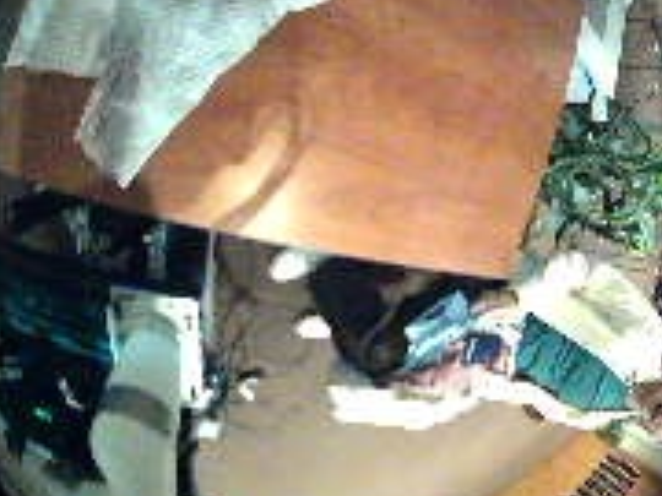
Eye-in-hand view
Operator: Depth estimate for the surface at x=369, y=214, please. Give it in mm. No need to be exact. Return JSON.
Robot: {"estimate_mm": 328}
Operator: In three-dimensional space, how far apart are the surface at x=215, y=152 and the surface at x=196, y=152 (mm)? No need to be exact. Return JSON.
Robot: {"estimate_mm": 19}
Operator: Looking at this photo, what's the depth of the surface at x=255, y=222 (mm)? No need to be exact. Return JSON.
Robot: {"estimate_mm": 307}
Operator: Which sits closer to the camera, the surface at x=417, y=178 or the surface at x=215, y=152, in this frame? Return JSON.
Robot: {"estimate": "surface at x=215, y=152"}
